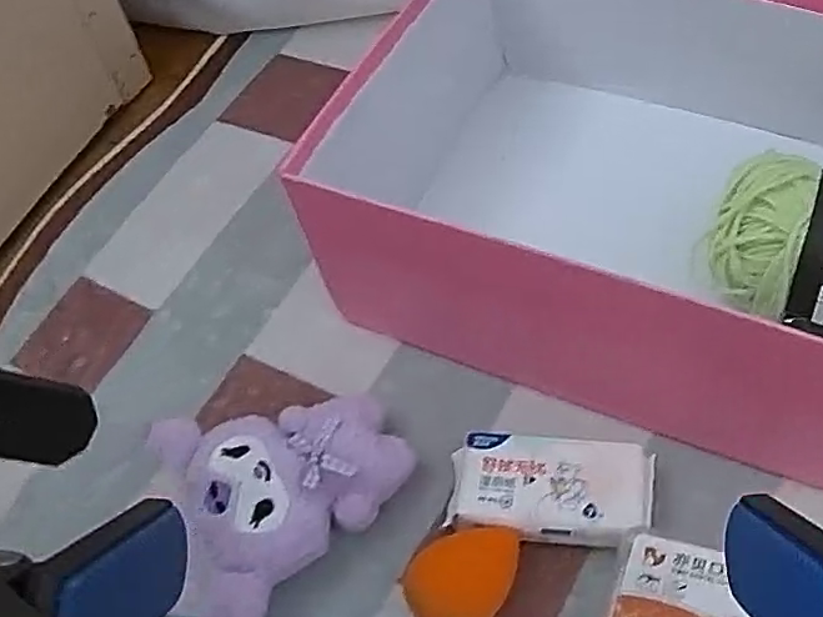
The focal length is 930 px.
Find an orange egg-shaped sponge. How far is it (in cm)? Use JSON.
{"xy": [458, 577], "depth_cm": 35.8}
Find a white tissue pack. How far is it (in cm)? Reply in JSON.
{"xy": [552, 492], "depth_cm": 38.4}
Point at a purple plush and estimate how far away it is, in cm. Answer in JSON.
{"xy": [271, 496], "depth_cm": 38.4}
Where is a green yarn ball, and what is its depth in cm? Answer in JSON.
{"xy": [758, 234], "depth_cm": 39.2}
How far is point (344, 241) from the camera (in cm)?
41.0
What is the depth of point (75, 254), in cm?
53.6
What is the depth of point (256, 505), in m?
0.382
